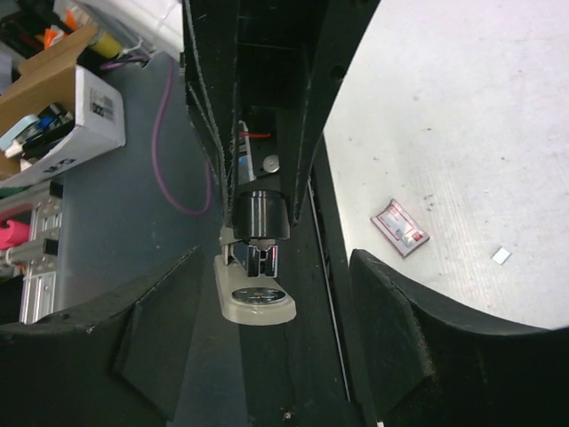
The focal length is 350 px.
Lateral shift needed to align the end effector with the stapler seen at (258, 286) (inches)? 0.4 inches to the left
From the jaws, how far left or right is the small red-and-white box seen at (398, 228) (inches)? 5.9 inches to the right
After a 11 inches push forward along its pointing axis, is the end effector still shy of the small red-and-white box seen at (398, 228)? Return a boolean. false
Q: how far are the fingertips from the tiny white scrap seen at (501, 255) (inches)? 14.1 inches
